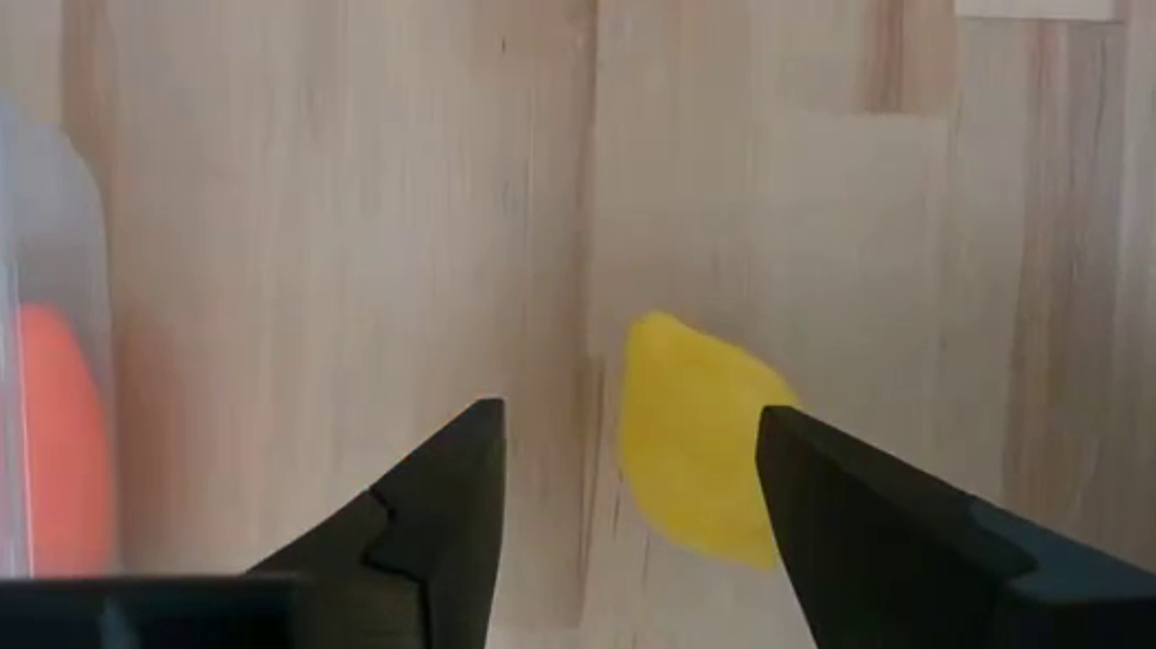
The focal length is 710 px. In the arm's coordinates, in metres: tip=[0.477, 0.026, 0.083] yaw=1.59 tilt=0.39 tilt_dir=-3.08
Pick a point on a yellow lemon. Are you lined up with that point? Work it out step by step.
Yellow lemon: at (685, 426)
Going straight down, the gripper lands at: (601, 395)
Offset right in the image ~ 0.019 m
Offset up in the image ~ -0.005 m
Image right, in the arm's axes = (cos(yaw), sin(yaw)) = (cos(1.59), sin(1.59)) = (-0.019, 1.000)
Image up, in the arm's axes = (-sin(yaw), cos(yaw)) = (-1.000, -0.019)
Move = offset right * image right + offset up * image up = 0.019 * (-0.019, 1.000) + (-0.005) * (-1.000, -0.019) = (0.005, 0.019) m
Goal = tip + move = (0.477, 0.026) + (0.005, 0.019) = (0.482, 0.045) m
Distance to move = sqrt(0.005**2 + 0.019**2) = 0.01965 m
Lined up (within 0.02 m)? 0.01965 < 0.02, so yes
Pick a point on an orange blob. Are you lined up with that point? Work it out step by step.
Orange blob: at (66, 435)
Going straight down, the gripper lands at: (601, 395)
Offset right in the image ~ -0.125 m
Offset up in the image ~ -0.009 m
Image right, in the arm's axes = (cos(yaw), sin(yaw)) = (cos(1.59), sin(1.59)) = (-0.019, 1.000)
Image up, in the arm's axes = (-sin(yaw), cos(yaw)) = (-1.000, -0.019)
Move = offset right * image right + offset up * image up = -0.125 * (-0.019, 1.000) + (-0.009) * (-1.000, -0.019) = (0.011, -0.125) m
Goal = tip + move = (0.477, 0.026) + (0.011, -0.125) = (0.488, -0.099) m
Distance to move = sqrt(0.011**2 + (-0.125)**2) = 0.125 m
Lined up (within 0.02 m)? 0.125 >= 0.02, so no
